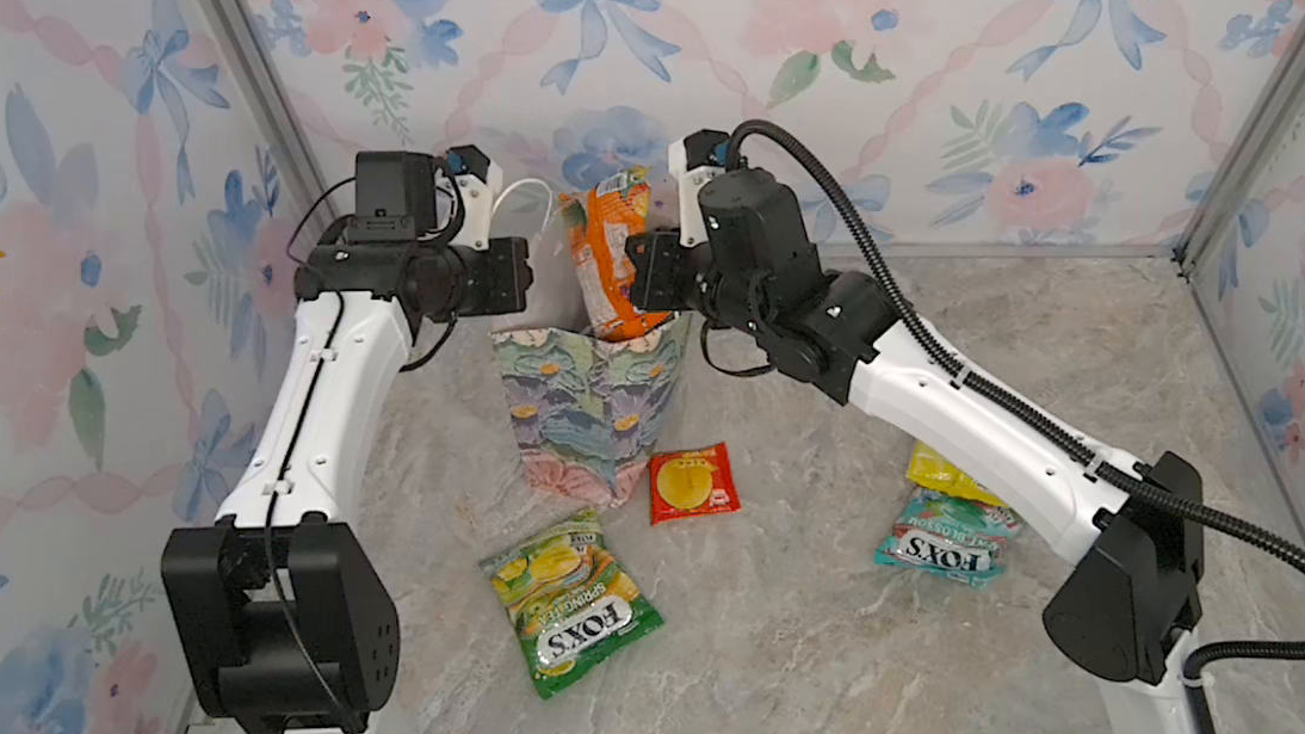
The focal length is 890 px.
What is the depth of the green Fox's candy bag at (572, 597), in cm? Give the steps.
Real span: about 16.3 cm
Edge pixels: (536, 526), (607, 668)
Span in the image = sqrt((607 - 536)^2 + (668 - 526)^2) = 159 px
Depth = focal length * real span / span in the image = 890 * 16.3 / 159 = 91.2 cm
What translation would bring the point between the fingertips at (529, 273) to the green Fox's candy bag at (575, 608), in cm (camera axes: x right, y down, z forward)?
4.4, 33.0, 1.0
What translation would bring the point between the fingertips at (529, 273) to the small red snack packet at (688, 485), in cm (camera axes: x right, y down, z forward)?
15.3, 22.5, 11.6
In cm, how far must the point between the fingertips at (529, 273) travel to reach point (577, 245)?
6.1
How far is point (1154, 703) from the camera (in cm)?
57.3
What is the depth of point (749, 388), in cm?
109.0
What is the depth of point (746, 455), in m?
1.026
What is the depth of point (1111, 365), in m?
1.115
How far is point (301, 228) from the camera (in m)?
0.676
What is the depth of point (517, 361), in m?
0.828
